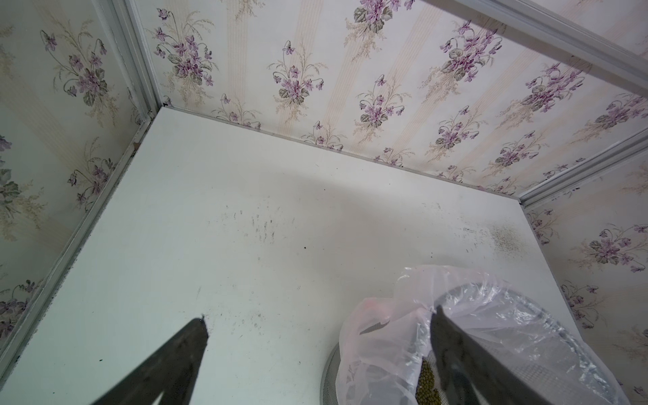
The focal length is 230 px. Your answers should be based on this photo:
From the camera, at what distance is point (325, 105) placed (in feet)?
1.819

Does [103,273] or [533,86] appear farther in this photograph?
[533,86]

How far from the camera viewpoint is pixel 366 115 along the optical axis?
22.63 inches

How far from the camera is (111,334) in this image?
0.325 meters

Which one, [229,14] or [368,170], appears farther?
[368,170]

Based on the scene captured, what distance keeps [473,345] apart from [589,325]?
0.944 m

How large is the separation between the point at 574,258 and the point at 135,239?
1.139 meters

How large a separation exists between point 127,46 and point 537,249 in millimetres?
1127

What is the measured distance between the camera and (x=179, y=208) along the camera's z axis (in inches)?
17.13

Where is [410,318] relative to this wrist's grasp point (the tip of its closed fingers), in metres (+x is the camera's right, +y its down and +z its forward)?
(0.074, 0.041, 0.092)

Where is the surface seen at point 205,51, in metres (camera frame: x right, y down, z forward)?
(-0.229, -0.277, 0.453)

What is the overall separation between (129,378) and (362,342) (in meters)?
0.180

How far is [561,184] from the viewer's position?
0.727 meters

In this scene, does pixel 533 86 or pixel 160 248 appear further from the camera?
pixel 533 86

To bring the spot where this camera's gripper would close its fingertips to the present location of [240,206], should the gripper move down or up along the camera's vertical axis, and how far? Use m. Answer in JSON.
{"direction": "up", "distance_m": 0.037}

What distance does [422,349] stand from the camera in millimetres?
173

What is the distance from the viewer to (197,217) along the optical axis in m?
0.438

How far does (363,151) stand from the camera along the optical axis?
2.185ft

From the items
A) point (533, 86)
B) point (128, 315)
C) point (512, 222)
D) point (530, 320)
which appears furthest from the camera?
point (512, 222)

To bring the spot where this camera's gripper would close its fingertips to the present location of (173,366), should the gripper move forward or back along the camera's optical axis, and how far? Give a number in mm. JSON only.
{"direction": "back", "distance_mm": 22}

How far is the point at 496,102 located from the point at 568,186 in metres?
0.440

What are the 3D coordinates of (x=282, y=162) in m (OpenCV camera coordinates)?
(-0.092, -0.084, 0.557)

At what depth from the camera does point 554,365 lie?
22.2 centimetres

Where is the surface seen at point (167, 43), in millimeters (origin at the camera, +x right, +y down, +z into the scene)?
(-296, -284, 441)

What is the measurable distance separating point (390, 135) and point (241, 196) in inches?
16.49

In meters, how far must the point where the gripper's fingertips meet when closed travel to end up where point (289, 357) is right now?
0.342

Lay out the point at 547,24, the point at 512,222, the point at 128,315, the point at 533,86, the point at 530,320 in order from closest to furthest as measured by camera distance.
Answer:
the point at 530,320, the point at 128,315, the point at 547,24, the point at 533,86, the point at 512,222
